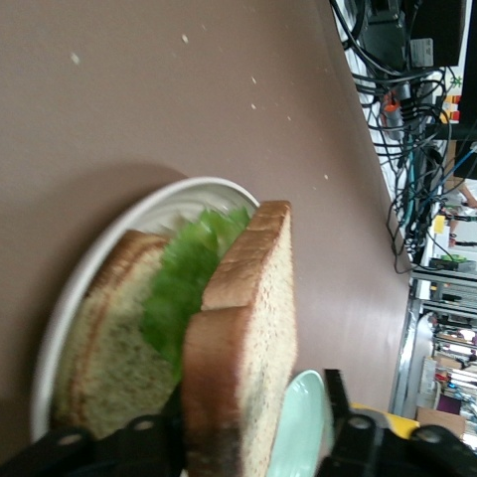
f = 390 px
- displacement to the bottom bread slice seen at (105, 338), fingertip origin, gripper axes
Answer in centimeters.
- Left: 6.8 cm / up: 2.1 cm / forward: 0.2 cm
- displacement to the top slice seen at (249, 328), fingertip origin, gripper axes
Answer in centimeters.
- Left: 0.1 cm / up: 4.0 cm / back: 4.4 cm
